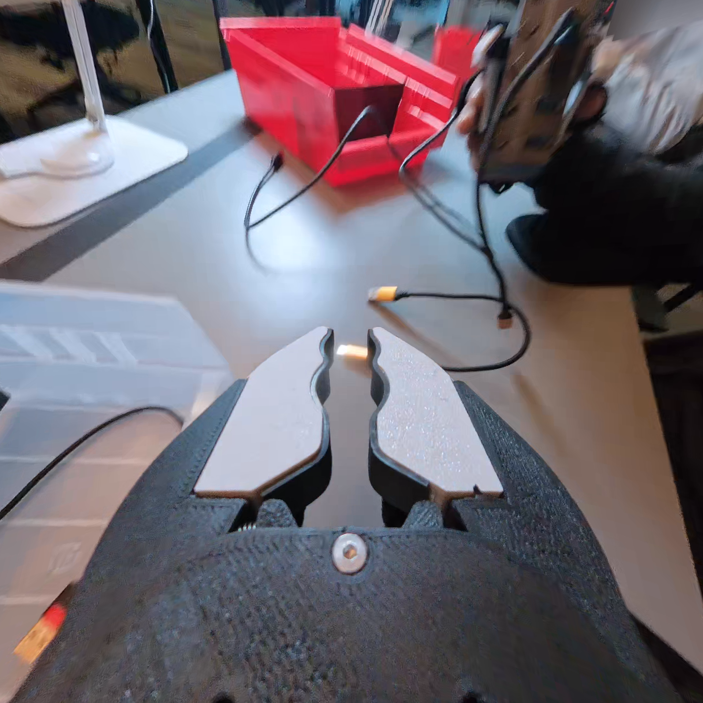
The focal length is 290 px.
> depth from camera for point (207, 535)
Round it. Use a full sentence.
Seen from the camera, point (207, 535) lies at a depth of 6 centimeters.
> depth from camera for point (57, 174)
Round it. Use a full sentence.
Seen from the camera, point (57, 174) lies at a depth of 34 centimeters.
> depth from camera for point (85, 536)
Round it. Use a full sentence.
Seen from the camera, point (85, 536) lies at a depth of 17 centimeters.
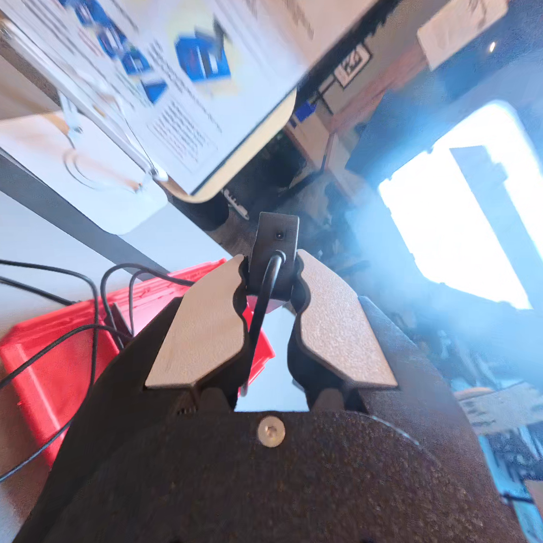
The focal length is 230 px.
> depth from camera for point (202, 503)
Round it. Use a full sentence.
Seen from the camera, point (202, 503) lies at a depth of 4 centimeters.
> depth from camera for point (390, 115)
Round it. Use a full sentence.
Seen from the camera, point (390, 115) lies at a depth of 24 centimeters.
> depth from camera for point (482, 94)
Round it. Use a full sentence.
Seen from the camera, point (482, 94) lies at a depth of 18 centimeters.
